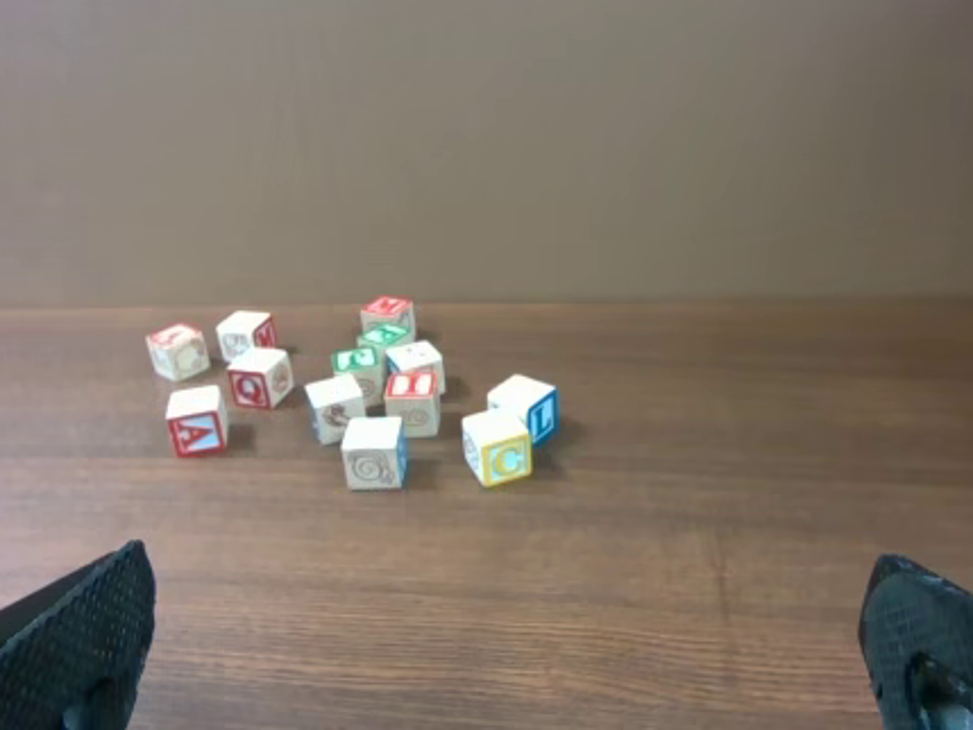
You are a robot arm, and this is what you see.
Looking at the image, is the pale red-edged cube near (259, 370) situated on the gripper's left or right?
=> Left, that's it.
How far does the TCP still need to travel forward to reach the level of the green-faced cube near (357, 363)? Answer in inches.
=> About 14.0 inches, forward only.
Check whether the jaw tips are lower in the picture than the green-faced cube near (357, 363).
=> Yes.
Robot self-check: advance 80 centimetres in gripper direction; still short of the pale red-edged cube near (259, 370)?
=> no
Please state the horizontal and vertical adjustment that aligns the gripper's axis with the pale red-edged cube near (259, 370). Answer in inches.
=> Move the gripper 6.6 inches left and 6.4 inches down.
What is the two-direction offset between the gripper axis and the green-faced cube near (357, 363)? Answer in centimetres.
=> The sideways and vertical offset from the gripper's axis to the green-faced cube near (357, 363) is 10.1 centimetres left and 15.6 centimetres down.
